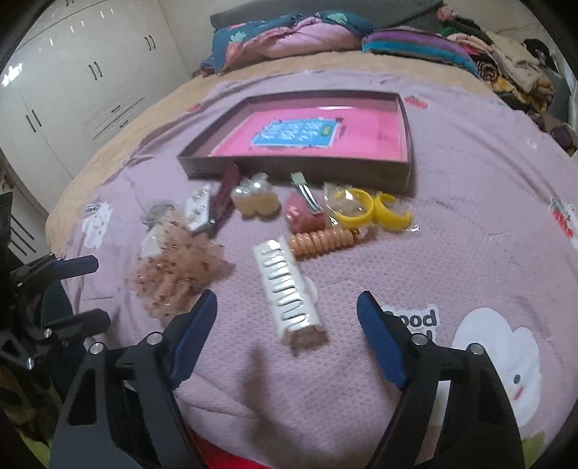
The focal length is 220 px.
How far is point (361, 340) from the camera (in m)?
0.134
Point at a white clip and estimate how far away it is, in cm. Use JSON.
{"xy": [285, 296], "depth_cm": 13.8}
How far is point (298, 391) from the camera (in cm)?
12.4
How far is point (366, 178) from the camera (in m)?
0.204
